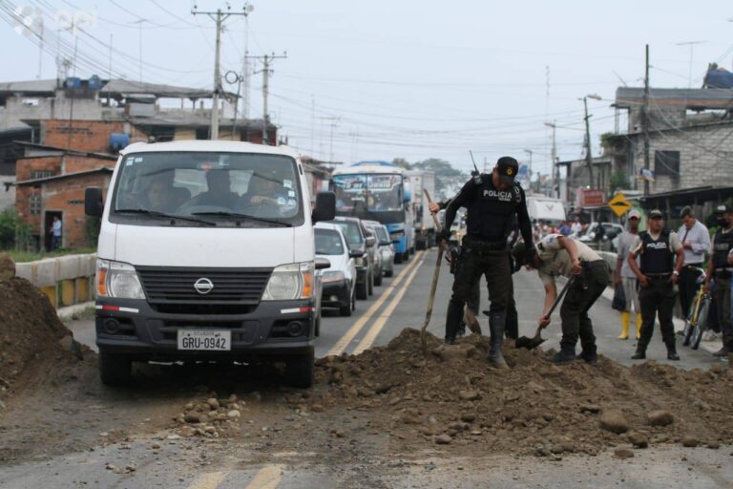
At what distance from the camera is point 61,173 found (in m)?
55.4

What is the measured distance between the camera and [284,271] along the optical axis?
9.19 meters

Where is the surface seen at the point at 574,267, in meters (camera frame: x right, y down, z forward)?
(2.16, 0.24, 11.13)

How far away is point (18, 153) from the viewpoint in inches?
2633

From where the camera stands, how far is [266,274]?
9.11 meters

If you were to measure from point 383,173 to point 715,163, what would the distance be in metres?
28.9

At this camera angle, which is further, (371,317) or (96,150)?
(96,150)

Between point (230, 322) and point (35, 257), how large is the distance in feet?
74.2

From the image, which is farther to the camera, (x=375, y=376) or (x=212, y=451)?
(x=375, y=376)

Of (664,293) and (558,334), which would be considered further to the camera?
(558,334)

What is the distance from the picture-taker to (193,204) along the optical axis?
32.2ft

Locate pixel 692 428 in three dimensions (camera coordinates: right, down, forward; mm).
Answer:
(2522, 1422, 8297)

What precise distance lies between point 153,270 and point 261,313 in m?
0.97

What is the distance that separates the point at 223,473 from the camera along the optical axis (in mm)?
6613

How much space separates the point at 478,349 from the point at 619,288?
6.08 meters

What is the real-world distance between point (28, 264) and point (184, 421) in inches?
344

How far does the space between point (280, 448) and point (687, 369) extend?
23.3 ft

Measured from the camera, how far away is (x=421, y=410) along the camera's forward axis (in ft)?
29.0

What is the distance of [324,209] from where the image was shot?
10250mm

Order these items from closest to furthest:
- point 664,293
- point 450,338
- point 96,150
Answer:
point 450,338, point 664,293, point 96,150

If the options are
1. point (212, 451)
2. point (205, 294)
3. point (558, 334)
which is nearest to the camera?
point (212, 451)

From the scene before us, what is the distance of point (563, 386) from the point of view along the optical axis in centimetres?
984

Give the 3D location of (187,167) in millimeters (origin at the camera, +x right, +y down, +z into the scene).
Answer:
(-1682, -722, 10078)
